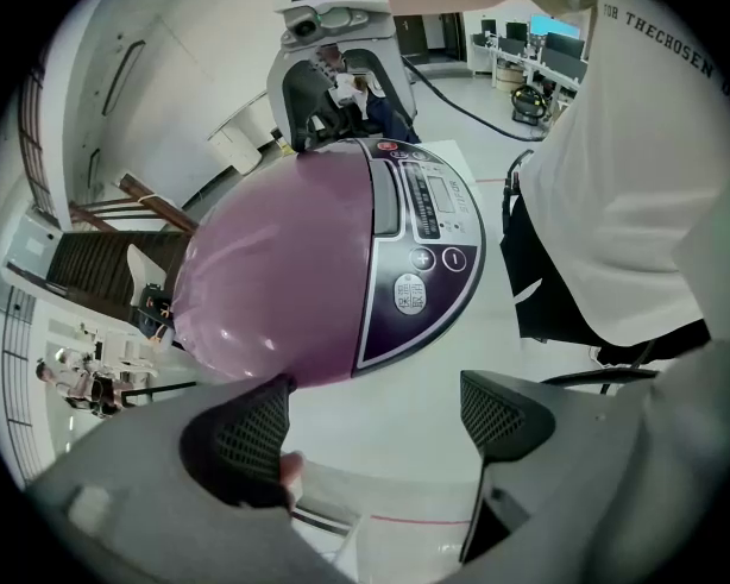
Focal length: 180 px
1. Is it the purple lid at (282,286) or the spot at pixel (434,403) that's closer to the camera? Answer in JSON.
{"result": "purple lid at (282,286)"}
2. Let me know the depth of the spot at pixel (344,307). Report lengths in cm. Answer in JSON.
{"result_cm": 9.5}
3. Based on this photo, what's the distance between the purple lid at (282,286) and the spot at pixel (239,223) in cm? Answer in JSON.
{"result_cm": 7.0}
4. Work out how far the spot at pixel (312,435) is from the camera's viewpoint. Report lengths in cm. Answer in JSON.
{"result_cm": 28.7}
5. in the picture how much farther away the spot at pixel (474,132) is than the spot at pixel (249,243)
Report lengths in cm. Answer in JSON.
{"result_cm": 122.0}
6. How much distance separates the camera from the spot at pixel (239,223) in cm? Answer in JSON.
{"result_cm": 11.7}
